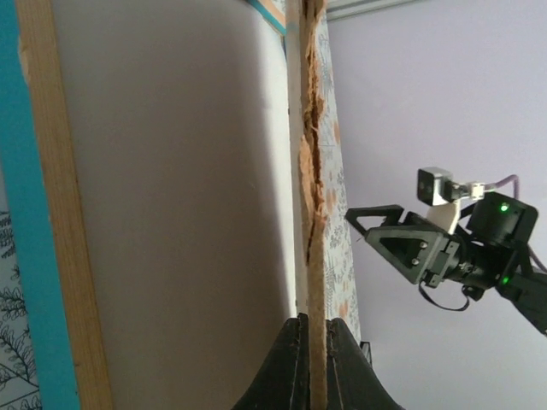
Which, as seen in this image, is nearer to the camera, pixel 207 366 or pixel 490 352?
pixel 207 366

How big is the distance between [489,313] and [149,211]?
2.489ft

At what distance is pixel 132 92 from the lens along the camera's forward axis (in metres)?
0.21

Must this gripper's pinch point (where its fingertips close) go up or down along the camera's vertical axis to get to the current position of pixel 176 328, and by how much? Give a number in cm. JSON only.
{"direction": "down", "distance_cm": 3.9}

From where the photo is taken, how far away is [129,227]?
20.0 centimetres

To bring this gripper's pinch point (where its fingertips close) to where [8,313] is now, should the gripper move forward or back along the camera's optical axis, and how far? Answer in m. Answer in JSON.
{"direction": "forward", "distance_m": 0.048}

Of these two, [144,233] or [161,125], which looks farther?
[161,125]

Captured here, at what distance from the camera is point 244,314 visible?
0.984 feet

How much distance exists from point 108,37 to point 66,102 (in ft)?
0.16

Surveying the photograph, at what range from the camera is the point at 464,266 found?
0.42 meters

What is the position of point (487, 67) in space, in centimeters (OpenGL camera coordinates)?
(41.3, 26.5, -67.4)

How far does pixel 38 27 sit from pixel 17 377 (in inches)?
5.44

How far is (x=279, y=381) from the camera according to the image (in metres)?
0.06

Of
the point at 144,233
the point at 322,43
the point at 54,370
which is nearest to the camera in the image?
the point at 54,370

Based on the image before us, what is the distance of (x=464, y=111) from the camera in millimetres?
697

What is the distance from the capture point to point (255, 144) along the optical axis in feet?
1.15

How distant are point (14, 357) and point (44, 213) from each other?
53 mm

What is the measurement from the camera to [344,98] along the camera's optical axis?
2.543 feet

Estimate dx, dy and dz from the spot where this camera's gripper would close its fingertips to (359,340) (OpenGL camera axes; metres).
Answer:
(0.168, -0.246, -0.656)

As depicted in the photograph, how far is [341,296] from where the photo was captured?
0.63 metres

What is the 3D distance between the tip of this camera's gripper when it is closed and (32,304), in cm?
11.5

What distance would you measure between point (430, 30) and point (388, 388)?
0.78 meters

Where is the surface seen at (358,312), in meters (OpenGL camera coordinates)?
(0.179, -0.224, -0.760)

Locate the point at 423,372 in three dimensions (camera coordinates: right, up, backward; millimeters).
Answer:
(333, -373, -790)

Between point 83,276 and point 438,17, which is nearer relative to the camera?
point 83,276

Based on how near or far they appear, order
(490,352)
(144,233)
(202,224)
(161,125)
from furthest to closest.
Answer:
(490,352) > (202,224) > (161,125) > (144,233)

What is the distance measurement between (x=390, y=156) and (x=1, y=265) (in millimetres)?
714
